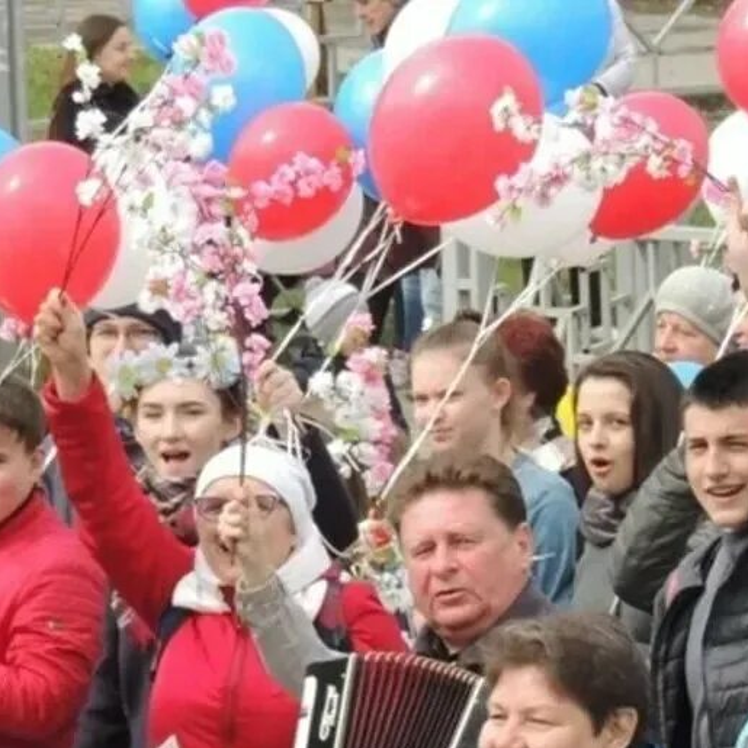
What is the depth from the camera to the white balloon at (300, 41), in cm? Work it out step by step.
Opposite edges: (267, 7), (311, 90)
True size across the view ≈ 26.2 cm
Apparent size = sqrt((311 - 267)^2 + (90 - 7)^2) = 94 px
Focal length ≈ 6550 px
Distance = focal length * true size / apparent size = 6550 * 26.2 / 94 = 1825.6 cm
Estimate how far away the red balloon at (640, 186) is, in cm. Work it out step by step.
Opposite edges: (670, 93), (635, 238)
True size across the view ≈ 35.0 cm
Apparent size = sqrt((670 - 635)^2 + (238 - 93)^2) = 149 px
Distance = focal length * true size / apparent size = 6550 * 35.0 / 149 = 1538.6 cm
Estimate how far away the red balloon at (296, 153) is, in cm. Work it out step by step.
Opposite edges: (291, 102), (291, 240)
True size across the view ≈ 31.8 cm
Apparent size = 240 - 102 = 138 px
Distance = focal length * true size / apparent size = 6550 * 31.8 / 138 = 1509.3 cm
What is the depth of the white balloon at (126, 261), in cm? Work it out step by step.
Opposite edges: (137, 219), (104, 309)
True size across the view ≈ 19.9 cm
Apparent size = sqrt((137 - 104)^2 + (309 - 219)^2) = 96 px
Distance = focal length * true size / apparent size = 6550 * 19.9 / 96 = 1357.8 cm
